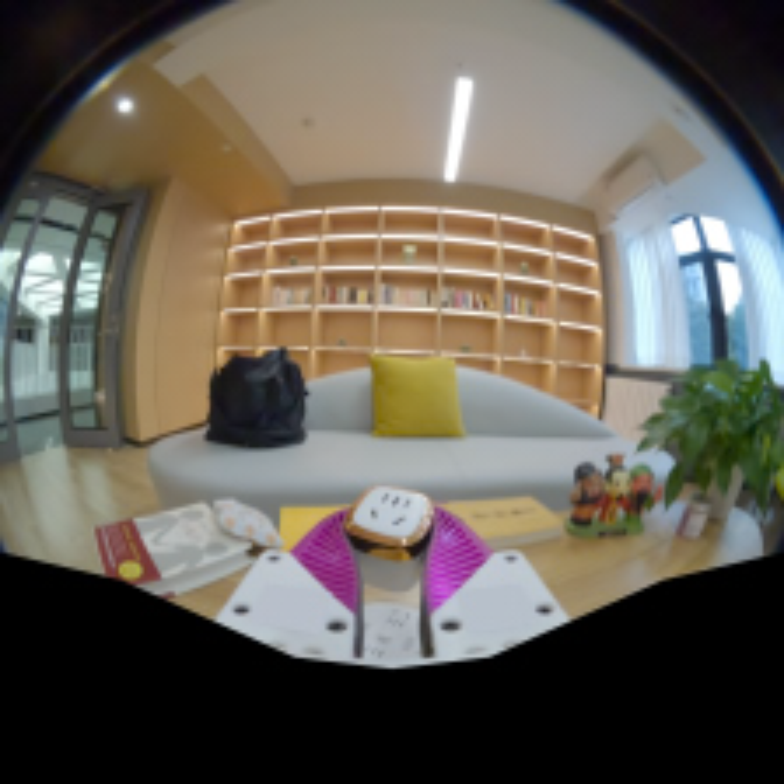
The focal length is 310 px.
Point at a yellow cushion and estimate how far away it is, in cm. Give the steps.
Location: (411, 397)
Edge pixels: (376, 395), (456, 395)
Apparent size = 456 - 376 = 80 px
Physical size ~ 35.1 cm
Depth = focal length * physical size / apparent size = 310 * 35.1 / 80 = 136.0 cm
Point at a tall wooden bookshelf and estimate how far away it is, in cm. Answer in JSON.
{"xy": [516, 299], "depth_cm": 272.2}
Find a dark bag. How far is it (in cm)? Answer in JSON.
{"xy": [253, 400], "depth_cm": 92.2}
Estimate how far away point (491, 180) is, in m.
2.301
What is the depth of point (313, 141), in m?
1.845
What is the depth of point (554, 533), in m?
0.404
